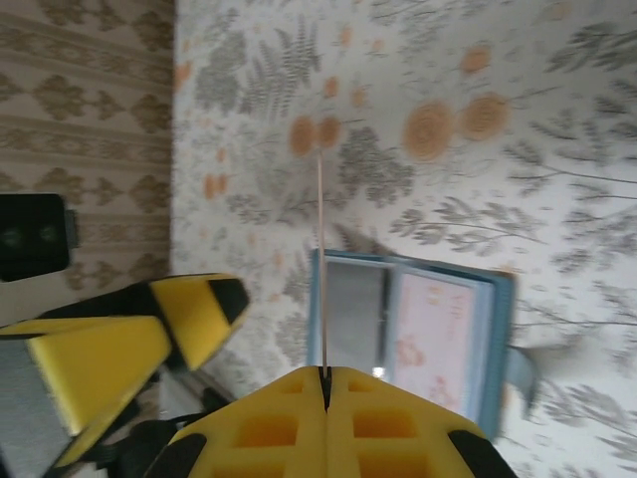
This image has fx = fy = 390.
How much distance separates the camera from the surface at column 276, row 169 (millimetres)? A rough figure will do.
The surface at column 276, row 169 sits about 418 mm away.
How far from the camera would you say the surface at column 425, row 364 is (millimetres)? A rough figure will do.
264 mm or so.
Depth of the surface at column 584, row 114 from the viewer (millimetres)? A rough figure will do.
Close to 200 mm.
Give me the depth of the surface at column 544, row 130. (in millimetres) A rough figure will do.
It's 214 mm away.
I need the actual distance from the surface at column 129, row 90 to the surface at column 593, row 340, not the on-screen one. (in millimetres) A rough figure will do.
They're about 724 mm apart.
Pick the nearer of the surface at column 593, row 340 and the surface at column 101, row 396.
The surface at column 101, row 396 is in front.
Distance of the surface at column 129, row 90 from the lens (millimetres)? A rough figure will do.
Depth: 659 mm.
